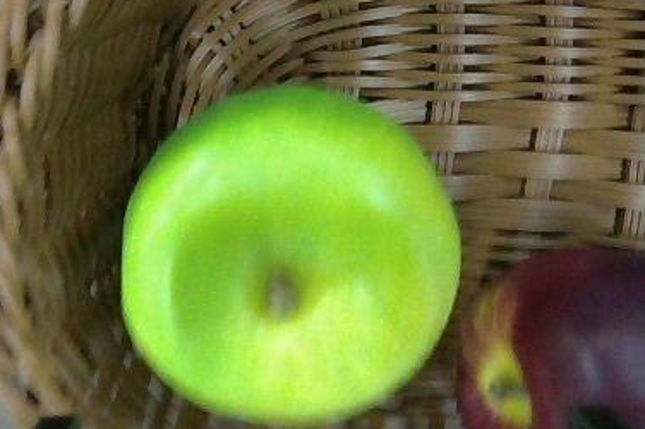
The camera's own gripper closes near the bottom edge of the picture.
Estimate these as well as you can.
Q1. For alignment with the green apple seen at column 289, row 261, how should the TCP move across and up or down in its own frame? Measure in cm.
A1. left 1, up 3

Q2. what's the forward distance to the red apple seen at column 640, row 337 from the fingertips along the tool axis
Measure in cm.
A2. 5

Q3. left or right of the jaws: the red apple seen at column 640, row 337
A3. right

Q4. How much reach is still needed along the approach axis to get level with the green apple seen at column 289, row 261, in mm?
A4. 27

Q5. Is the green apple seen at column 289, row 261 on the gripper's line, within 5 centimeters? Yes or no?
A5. yes

